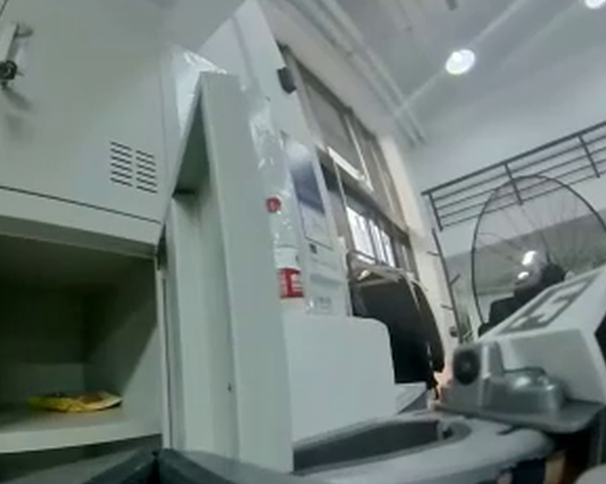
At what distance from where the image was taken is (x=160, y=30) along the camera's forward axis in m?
0.525

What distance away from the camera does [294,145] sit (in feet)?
6.452

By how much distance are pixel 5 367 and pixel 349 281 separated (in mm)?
1792

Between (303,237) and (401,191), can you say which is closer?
(303,237)

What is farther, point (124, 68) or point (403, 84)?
point (403, 84)

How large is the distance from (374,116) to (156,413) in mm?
5976

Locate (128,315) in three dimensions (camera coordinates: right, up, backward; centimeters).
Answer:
(-26.6, -11.2, -43.4)

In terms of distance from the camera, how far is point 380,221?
13.805 feet

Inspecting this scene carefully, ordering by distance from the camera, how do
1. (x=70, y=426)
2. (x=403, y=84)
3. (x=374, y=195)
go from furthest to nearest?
(x=403, y=84) > (x=374, y=195) > (x=70, y=426)

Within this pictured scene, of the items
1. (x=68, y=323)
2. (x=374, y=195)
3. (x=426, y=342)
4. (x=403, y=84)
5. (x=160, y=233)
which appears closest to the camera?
(x=160, y=233)

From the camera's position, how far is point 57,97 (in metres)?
0.291

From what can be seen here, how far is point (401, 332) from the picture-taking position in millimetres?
1881

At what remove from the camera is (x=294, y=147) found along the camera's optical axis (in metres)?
1.951

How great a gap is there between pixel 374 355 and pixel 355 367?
0.100 m

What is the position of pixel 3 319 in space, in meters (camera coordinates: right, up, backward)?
(-0.548, -0.132, -0.398)

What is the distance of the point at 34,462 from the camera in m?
0.338

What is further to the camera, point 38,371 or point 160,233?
point 38,371

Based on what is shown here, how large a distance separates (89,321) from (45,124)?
1.432 ft

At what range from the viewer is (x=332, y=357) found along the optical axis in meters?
0.497

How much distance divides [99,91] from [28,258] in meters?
0.247

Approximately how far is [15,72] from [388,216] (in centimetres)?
453.7

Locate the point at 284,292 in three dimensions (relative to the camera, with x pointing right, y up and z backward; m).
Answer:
(-0.029, -0.082, -0.534)

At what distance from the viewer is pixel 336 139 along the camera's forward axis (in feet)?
13.925
